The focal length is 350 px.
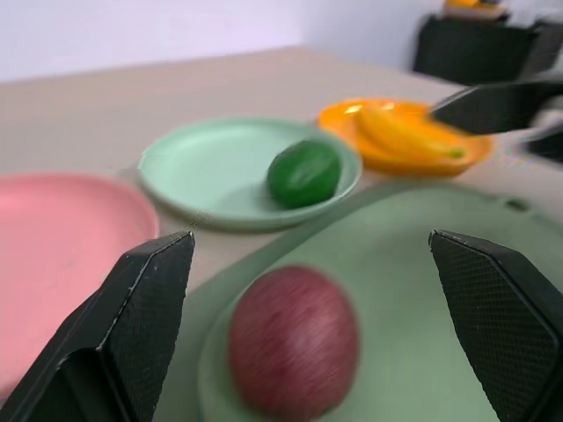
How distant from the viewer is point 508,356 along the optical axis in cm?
6.8

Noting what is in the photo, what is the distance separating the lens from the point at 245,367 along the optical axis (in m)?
0.125

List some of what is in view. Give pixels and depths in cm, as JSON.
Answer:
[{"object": "banana", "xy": [400, 132], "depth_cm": 36.8}]

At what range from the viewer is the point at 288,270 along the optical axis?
0.493ft

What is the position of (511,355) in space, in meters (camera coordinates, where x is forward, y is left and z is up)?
(0.067, -0.045, -0.028)

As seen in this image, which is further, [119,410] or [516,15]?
[516,15]

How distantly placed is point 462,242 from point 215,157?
0.291 metres

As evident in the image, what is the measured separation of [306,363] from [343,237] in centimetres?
14.2

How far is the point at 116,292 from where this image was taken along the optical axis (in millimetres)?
65

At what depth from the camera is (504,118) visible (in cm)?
20.5

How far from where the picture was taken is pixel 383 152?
1.232ft

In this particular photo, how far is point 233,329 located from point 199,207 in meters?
0.153

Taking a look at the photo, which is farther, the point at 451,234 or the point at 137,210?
the point at 137,210

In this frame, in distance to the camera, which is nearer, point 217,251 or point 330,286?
point 330,286

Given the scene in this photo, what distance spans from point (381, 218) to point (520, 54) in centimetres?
108.1

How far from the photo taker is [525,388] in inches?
2.49

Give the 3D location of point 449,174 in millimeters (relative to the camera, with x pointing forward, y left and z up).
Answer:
(335, -163, 37)

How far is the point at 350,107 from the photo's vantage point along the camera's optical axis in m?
0.450
